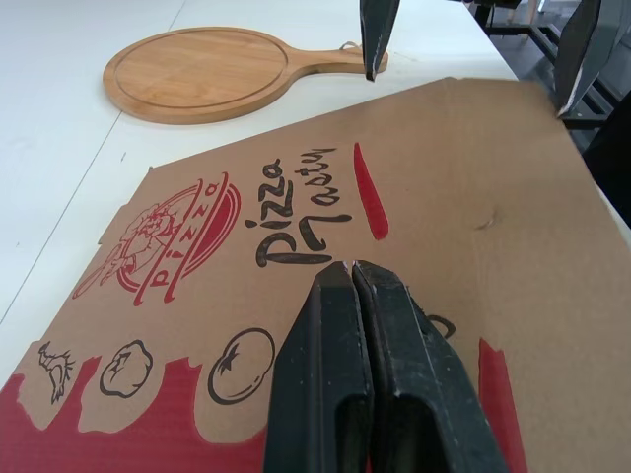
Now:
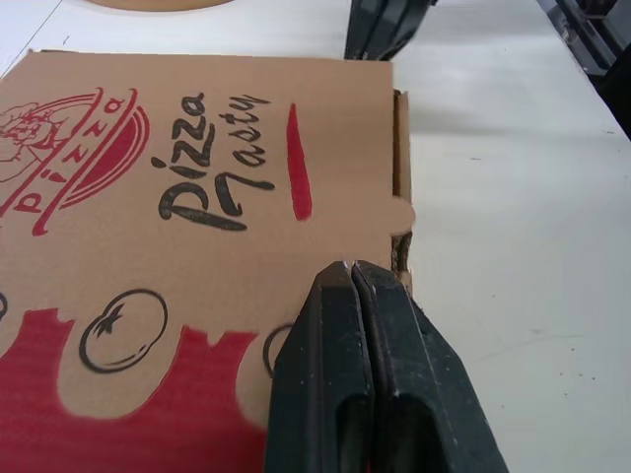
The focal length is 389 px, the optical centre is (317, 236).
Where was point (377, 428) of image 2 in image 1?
on the gripper
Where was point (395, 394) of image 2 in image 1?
on the gripper
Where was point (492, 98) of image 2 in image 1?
hidden
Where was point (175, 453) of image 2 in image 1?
out of view
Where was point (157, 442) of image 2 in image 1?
out of view
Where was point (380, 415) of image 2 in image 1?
on the gripper
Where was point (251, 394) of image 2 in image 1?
out of view
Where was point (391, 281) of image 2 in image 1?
on the gripper
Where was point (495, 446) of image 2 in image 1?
on the gripper
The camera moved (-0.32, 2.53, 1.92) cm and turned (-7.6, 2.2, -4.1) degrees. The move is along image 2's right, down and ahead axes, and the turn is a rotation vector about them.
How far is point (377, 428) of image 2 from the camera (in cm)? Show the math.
In image 1: it moves with the camera, so can't triangulate
Depth ≈ 6.0 cm
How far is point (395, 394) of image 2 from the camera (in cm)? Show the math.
In image 1: it moves with the camera, so can't triangulate
Depth ≈ 5.6 cm
